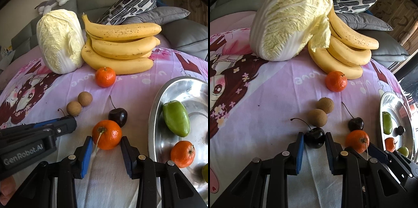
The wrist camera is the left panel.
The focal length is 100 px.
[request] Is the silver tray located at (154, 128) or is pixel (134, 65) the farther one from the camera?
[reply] Pixel (134, 65) is the more distant one.
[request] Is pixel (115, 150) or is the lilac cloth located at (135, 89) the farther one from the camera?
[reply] The lilac cloth located at (135, 89) is the more distant one.
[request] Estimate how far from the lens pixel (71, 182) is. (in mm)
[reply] It's about 45 millimeters away.
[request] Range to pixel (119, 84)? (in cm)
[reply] Depth: 18.8 centimeters.
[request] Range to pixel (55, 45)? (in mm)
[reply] Estimated at 153 millimeters.
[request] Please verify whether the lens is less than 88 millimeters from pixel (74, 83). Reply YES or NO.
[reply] NO
